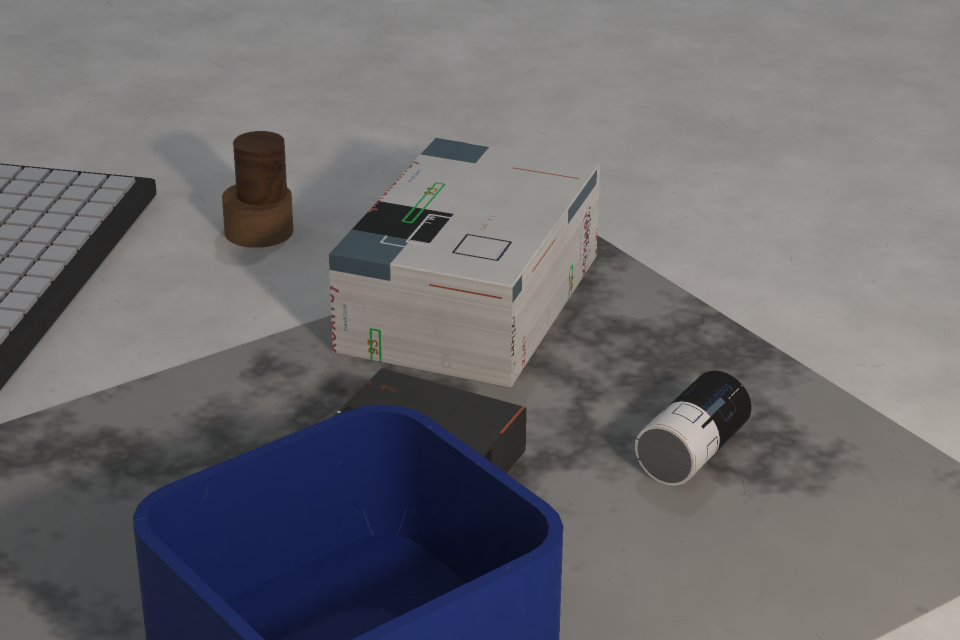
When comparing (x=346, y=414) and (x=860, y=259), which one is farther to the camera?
(x=860, y=259)

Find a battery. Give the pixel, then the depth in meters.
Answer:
(693, 428), 0.887 meters

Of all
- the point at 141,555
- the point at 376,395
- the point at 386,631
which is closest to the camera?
the point at 386,631

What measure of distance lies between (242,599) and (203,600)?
0.108 metres

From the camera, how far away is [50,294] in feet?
3.381

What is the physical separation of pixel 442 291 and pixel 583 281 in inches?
5.54

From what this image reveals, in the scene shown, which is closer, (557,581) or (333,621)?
(557,581)

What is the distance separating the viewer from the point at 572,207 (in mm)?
1025

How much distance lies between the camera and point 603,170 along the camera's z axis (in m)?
1.204

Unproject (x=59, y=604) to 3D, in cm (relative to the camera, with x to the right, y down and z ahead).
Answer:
(-18.7, 12.6, 81.7)

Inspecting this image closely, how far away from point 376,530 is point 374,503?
1.6 cm

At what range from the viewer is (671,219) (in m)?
1.144

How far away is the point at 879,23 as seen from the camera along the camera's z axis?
143.3 centimetres

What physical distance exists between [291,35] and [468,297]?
0.514m

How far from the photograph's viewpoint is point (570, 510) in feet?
2.887

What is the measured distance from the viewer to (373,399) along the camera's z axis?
2.995 ft

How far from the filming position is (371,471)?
33.02 inches

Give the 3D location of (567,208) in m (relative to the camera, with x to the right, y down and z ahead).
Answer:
(0.048, -0.062, 1.018)
